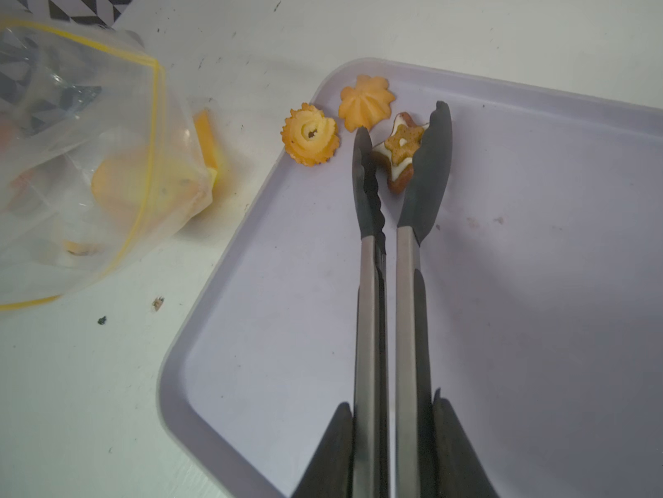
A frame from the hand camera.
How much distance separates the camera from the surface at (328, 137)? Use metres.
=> 0.210 metres.
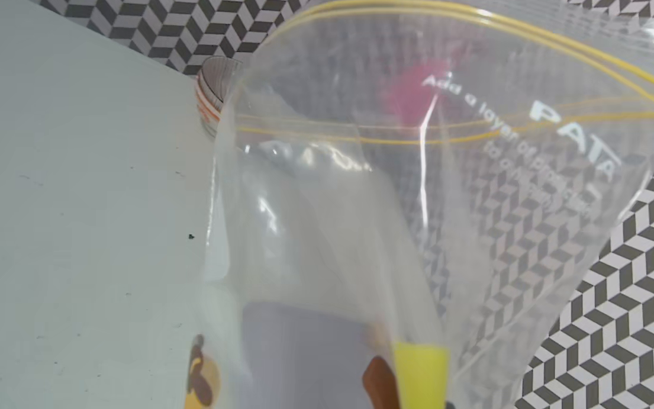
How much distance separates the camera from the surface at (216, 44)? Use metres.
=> 0.669 metres.
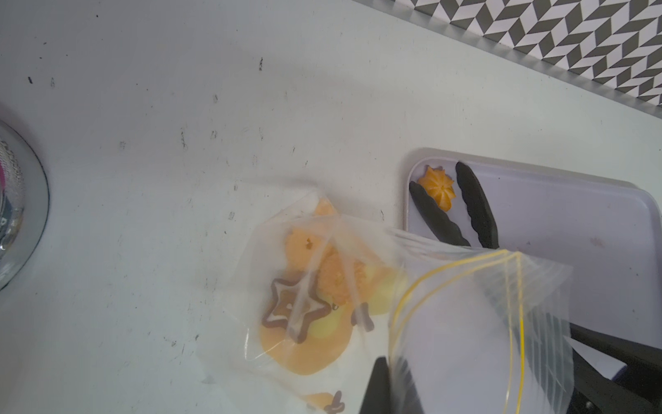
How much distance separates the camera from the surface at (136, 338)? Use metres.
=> 0.236 metres.
